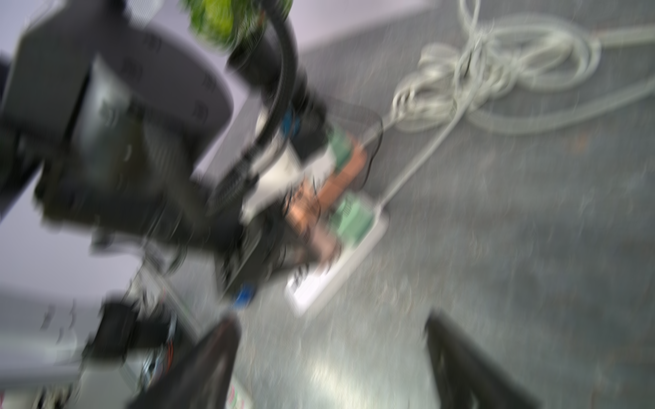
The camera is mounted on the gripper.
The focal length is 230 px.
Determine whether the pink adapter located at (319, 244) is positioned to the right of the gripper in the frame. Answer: No.
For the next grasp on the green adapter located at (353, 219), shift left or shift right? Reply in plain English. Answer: That's right.
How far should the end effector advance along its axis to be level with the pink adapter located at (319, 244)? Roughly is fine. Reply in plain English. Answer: Roughly 5 inches ahead of the tips.
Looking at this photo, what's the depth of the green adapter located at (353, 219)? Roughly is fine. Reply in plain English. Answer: Roughly 10 inches.
